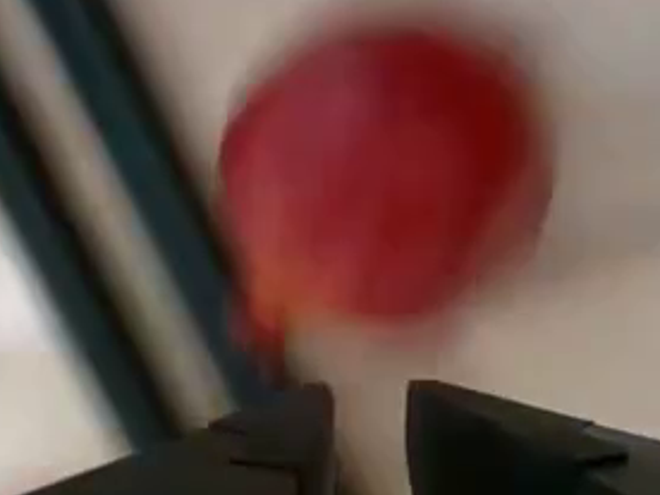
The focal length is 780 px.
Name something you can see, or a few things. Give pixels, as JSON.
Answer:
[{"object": "apple", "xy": [381, 168]}]

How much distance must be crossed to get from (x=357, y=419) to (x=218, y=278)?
0.066 meters

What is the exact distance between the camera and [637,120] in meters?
0.204

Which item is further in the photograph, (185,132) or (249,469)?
(185,132)

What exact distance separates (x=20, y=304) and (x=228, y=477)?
0.263m

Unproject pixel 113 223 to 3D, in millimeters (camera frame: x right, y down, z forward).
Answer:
(-76, -8, 267)

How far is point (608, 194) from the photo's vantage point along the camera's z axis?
8.33 inches

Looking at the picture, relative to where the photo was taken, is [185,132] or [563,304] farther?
[185,132]

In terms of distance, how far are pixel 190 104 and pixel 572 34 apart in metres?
0.117

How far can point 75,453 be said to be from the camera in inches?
12.03

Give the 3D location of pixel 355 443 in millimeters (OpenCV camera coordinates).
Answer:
(8, 67, 261)

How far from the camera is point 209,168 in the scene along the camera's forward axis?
0.834 ft

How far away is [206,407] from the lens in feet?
0.901

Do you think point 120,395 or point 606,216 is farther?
point 120,395

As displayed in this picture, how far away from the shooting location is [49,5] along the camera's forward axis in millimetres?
244

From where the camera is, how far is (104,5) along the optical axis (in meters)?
0.249

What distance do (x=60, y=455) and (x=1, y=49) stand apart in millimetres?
160

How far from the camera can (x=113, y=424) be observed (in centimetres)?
27.1
